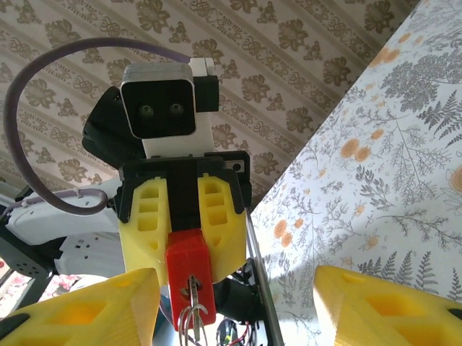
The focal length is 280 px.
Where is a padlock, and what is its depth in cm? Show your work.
Pixel: (188, 270)
Edges: (168, 281), (211, 276)
Size in the image = sqrt((211 - 168)**2 + (281 - 276)**2) = 43 px
True size ~ 2.0 cm
Distance = focal length * true size / size in the image = 280 * 2.0 / 43 = 13.0 cm
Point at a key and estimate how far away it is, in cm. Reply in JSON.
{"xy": [193, 300], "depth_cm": 12.7}
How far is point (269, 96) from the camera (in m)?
0.679
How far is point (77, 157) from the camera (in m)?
0.701
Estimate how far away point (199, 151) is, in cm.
21.2
